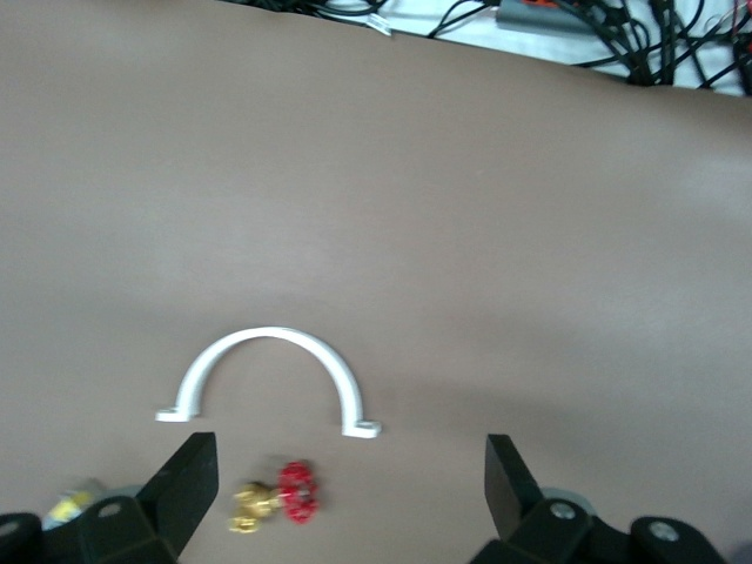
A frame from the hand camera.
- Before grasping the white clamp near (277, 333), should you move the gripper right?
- No.
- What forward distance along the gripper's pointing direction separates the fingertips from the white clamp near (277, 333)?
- About 252 millimetres.
